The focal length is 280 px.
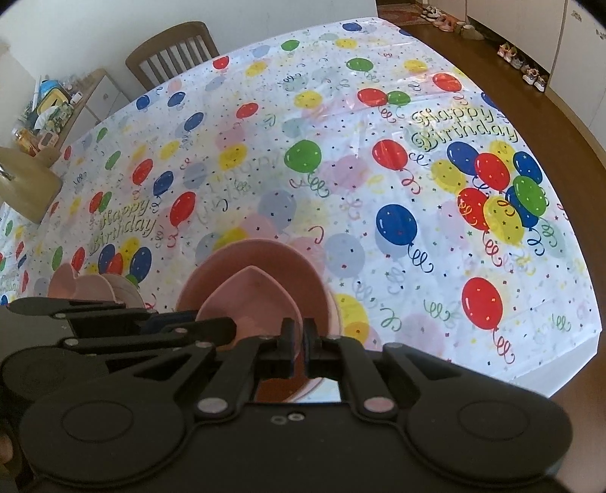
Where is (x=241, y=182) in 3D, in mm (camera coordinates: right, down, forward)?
(-69, -93, 333)

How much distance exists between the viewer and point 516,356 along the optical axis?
18.3 cm

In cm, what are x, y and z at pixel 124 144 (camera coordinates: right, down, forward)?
(-36.1, -23.8, 47.4)

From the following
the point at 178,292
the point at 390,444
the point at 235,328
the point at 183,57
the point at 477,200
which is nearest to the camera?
the point at 390,444

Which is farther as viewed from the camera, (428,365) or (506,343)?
(506,343)

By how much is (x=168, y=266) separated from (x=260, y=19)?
1.222 m

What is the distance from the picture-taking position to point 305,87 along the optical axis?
38.4 centimetres

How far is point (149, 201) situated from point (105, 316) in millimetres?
283

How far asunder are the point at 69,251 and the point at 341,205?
0.486 m

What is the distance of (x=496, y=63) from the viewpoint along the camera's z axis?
1315 mm

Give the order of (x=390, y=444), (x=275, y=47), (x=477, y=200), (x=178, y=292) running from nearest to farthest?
(x=390, y=444), (x=477, y=200), (x=178, y=292), (x=275, y=47)

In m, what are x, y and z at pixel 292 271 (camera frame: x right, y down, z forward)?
(-0.003, 0.007, 0.161)

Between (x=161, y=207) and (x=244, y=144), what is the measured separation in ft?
0.477

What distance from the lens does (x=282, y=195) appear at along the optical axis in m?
0.310

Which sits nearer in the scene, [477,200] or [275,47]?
[477,200]

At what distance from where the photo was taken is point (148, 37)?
83.0 cm

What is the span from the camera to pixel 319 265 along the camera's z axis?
26.7 cm

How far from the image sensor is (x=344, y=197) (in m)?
0.289

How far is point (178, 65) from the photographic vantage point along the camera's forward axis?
0.994 m

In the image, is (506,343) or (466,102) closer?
(506,343)

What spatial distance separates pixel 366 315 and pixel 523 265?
167 millimetres

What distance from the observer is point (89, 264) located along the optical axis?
14.40 inches

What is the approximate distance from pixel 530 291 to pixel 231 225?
1.064 feet
